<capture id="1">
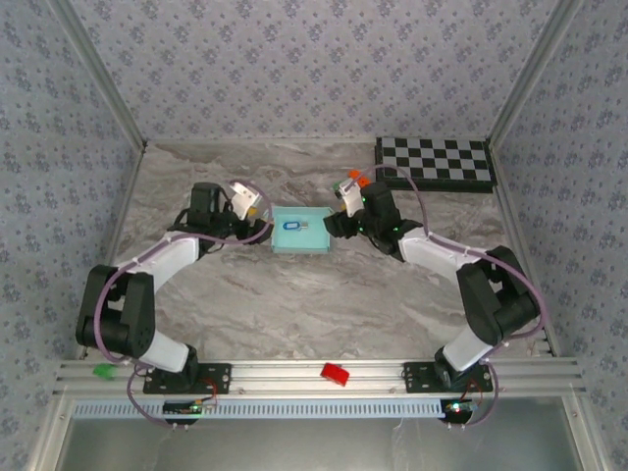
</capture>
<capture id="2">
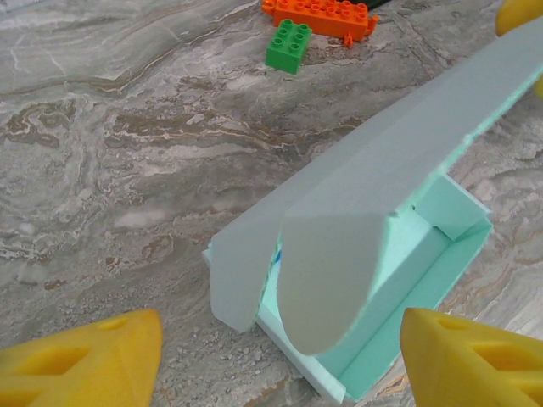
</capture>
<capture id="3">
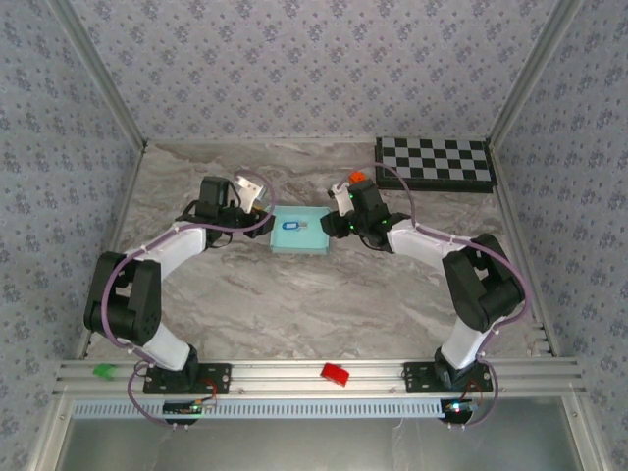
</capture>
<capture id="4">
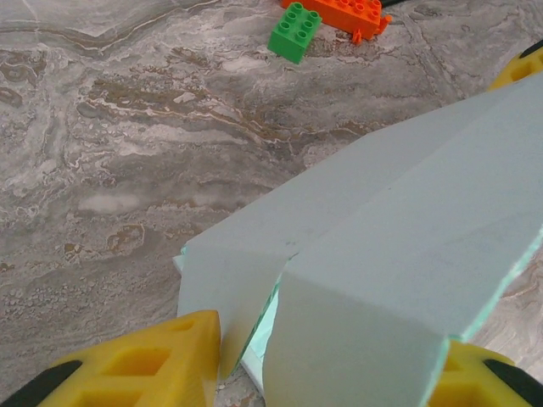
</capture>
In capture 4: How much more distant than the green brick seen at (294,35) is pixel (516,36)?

About 13.6 centimeters.

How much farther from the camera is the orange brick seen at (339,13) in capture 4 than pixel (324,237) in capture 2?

23.7 centimeters.

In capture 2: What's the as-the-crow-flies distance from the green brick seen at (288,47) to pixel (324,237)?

About 27.0 centimeters.

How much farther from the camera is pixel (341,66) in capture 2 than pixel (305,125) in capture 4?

6.2 centimeters.

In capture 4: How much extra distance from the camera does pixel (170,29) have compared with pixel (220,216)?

About 5.6 centimeters.

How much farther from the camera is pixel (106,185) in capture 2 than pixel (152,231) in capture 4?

3.5 centimeters.

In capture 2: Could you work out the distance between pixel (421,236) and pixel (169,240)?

About 18.1 centimeters.

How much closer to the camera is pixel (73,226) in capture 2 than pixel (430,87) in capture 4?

11.1 centimeters.

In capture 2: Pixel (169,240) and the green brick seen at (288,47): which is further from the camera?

The green brick seen at (288,47).

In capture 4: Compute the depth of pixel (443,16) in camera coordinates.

About 39.3 centimeters.

